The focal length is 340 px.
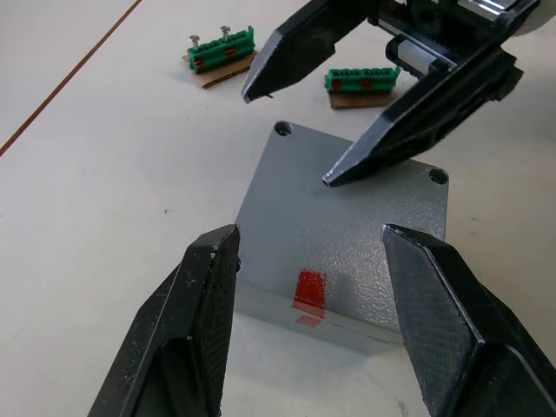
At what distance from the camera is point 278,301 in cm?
12.0

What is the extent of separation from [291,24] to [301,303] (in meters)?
0.109

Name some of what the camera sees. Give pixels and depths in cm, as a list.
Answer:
- lid (347,216): 12.5 cm

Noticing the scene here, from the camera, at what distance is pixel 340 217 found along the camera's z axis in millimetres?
125

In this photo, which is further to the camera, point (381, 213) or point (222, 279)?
point (381, 213)

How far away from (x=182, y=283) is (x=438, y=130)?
10.7cm

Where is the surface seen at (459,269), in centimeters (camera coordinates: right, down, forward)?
(3.7, 1.3, 6.9)

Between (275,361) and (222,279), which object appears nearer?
(222,279)

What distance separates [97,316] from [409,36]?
180mm

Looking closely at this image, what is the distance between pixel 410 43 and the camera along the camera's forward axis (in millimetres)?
133

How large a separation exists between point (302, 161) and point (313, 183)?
0.034 ft

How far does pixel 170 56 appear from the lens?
0.236 meters

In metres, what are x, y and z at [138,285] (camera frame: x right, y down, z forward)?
(-0.067, 0.037, 0.163)

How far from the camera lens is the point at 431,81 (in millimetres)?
120

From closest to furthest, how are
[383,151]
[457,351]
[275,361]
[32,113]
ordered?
[457,351] < [383,151] < [275,361] < [32,113]

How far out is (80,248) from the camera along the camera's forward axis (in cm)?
16.8

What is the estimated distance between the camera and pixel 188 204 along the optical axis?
0.184 metres

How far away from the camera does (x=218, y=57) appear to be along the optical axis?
0.734ft
